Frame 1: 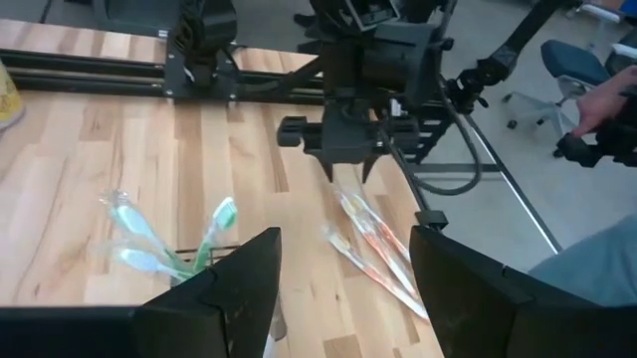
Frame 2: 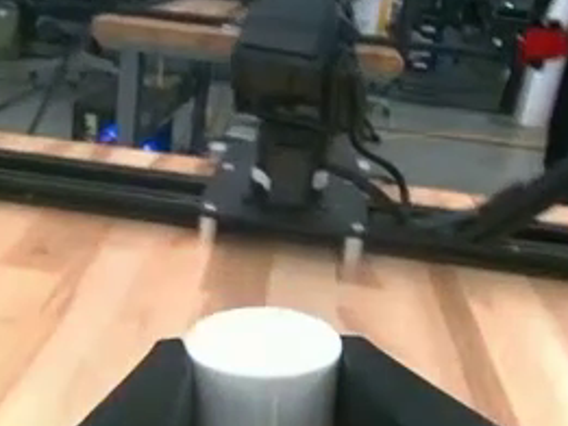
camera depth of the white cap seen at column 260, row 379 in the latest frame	3.6 in
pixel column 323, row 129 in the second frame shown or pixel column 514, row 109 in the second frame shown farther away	pixel column 514, row 109 in the second frame shown
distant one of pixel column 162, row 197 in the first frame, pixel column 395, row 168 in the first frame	pixel column 395, row 168 in the first frame
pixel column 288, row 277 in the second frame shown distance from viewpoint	18.8 in
